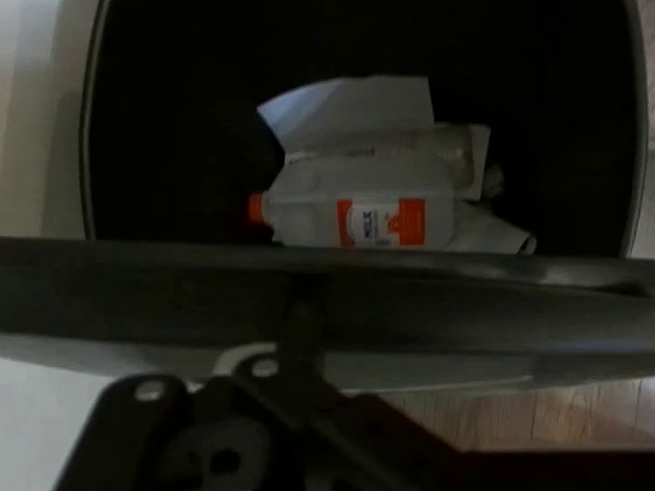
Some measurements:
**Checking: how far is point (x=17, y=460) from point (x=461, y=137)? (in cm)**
62.3cm

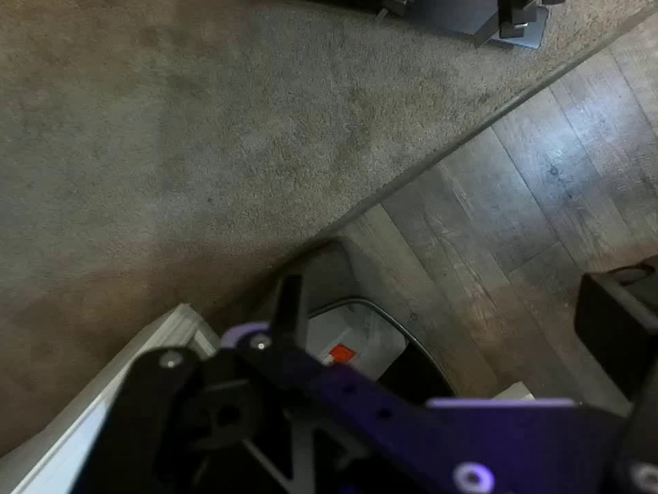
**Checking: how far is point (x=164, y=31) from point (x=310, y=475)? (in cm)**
115.6cm

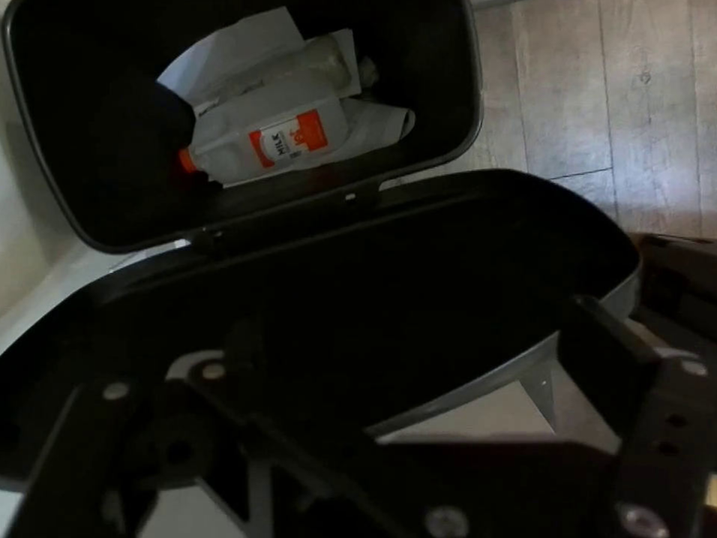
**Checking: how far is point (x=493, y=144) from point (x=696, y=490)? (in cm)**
105.2cm

